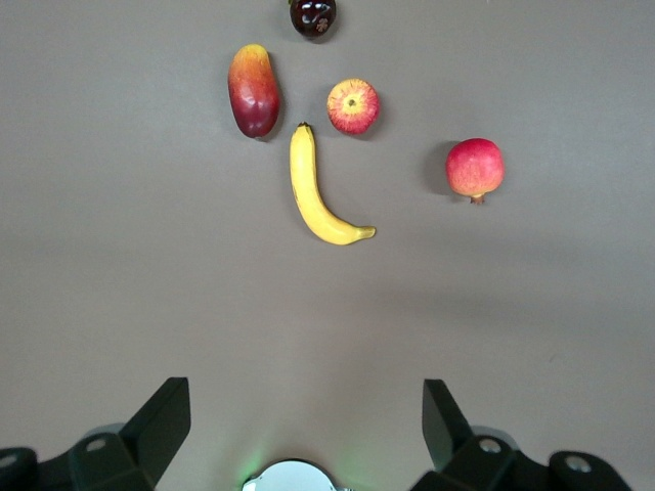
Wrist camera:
> Suppose this photo were printed on window glass so it reads correctly from indoors. Seen from outdoors, is the apple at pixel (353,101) to the right or left of the mango?
left
> Putting the mango and the apple in a lunchbox without changing their sideways order in the image, on which side does the apple end up: right or left?
right
